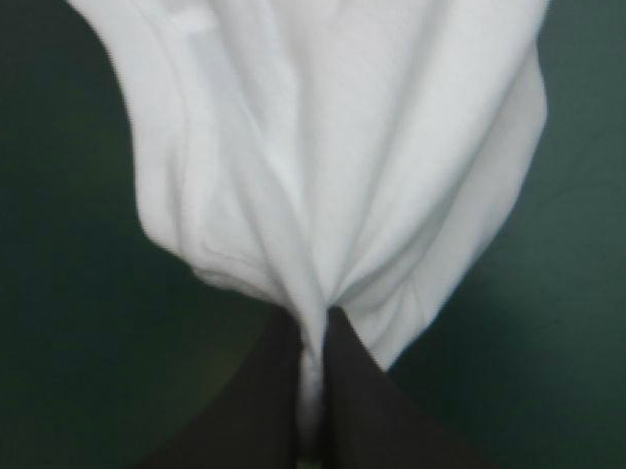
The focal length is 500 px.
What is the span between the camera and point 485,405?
0.198 metres

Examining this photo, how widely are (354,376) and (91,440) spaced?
19.7 centimetres

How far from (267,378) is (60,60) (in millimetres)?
211

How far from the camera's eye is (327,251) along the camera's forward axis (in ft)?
0.372

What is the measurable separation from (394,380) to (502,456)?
4.7 centimetres

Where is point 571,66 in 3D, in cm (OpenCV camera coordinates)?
(9.7, -6.4, 19.0)

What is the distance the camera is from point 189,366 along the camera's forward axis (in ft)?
0.731

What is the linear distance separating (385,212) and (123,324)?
158mm

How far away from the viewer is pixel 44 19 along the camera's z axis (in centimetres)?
23.3

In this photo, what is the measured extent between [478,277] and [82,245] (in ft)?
0.574

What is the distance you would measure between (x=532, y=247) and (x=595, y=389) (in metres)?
0.055

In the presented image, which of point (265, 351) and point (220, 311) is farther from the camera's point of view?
point (220, 311)

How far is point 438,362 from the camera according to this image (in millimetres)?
202

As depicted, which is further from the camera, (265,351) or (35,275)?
(35,275)

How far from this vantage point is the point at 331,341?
0.323 ft

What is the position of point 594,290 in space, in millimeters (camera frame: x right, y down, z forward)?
(104, 20, 189)

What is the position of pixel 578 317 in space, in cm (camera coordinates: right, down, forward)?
(9.8, 3.1, 19.0)

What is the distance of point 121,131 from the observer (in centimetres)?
22.7

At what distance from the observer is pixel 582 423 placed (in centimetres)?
19.1

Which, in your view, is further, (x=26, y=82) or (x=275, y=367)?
(x=26, y=82)

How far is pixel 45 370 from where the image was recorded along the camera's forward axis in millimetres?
240
